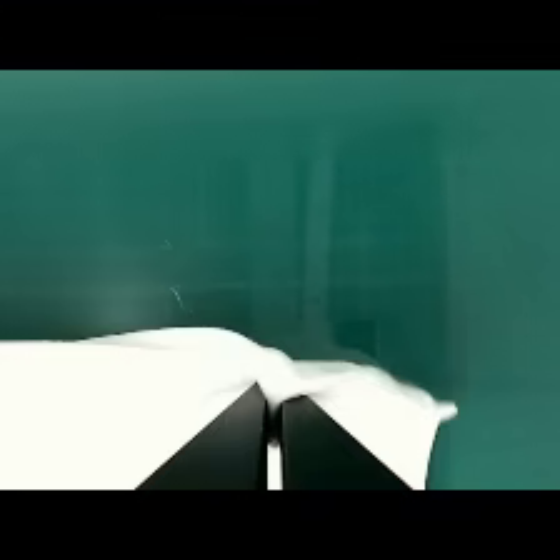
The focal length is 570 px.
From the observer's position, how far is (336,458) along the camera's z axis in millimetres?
114

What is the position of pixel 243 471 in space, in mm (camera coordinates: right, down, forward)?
(0, 32, 113)

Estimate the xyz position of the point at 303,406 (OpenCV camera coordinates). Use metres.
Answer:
(0.015, 0.024, 0.143)

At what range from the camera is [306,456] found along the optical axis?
0.380 feet

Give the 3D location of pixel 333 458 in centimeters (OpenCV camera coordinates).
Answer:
(1.8, 2.9, 11.4)

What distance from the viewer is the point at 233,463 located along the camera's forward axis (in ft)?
0.371

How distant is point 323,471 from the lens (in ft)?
0.358

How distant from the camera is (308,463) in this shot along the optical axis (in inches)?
4.43

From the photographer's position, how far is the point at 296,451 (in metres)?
0.119

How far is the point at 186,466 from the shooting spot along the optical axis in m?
0.112

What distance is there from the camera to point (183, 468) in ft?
0.364

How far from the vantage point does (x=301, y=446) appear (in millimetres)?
121
